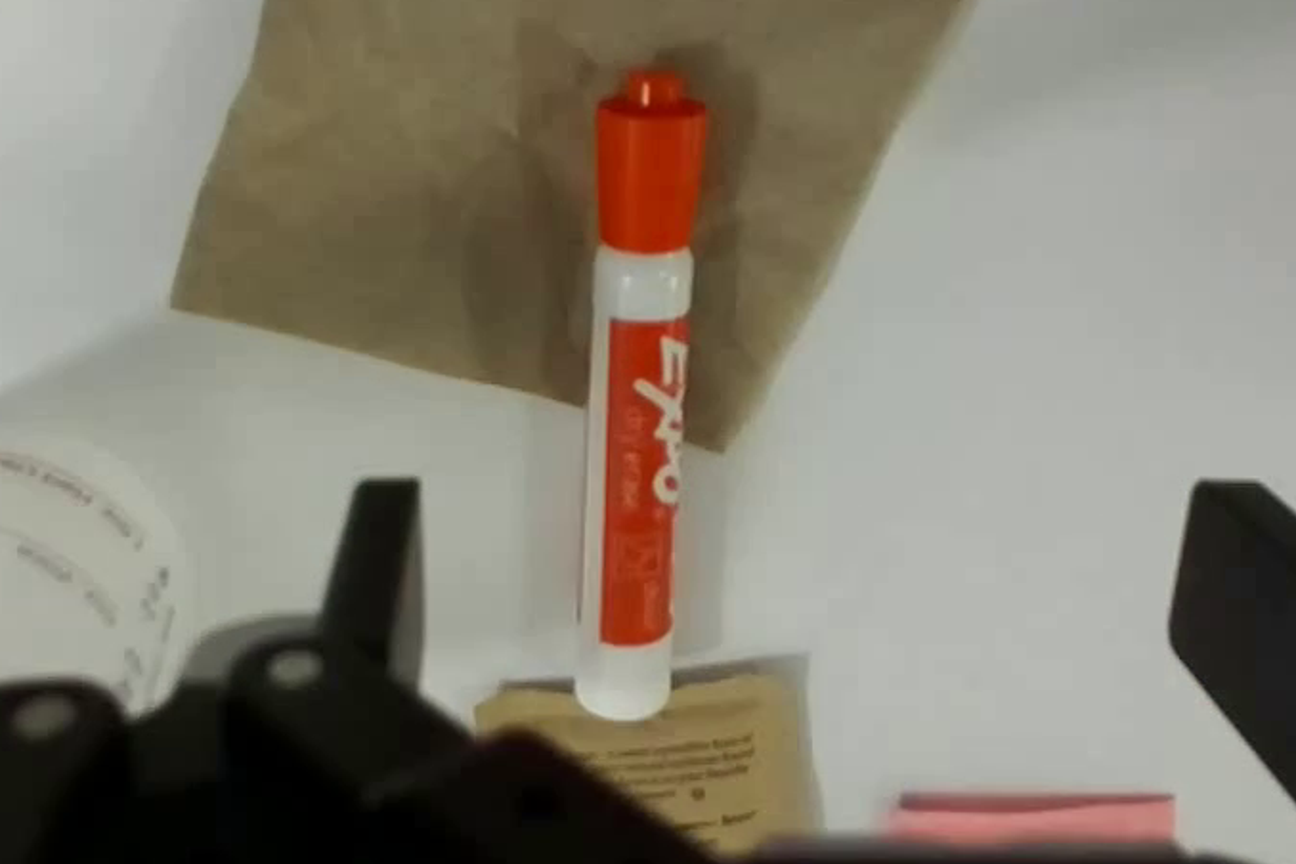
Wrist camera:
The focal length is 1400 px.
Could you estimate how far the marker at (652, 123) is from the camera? 8.6 inches.
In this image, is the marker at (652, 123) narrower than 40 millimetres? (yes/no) Yes.
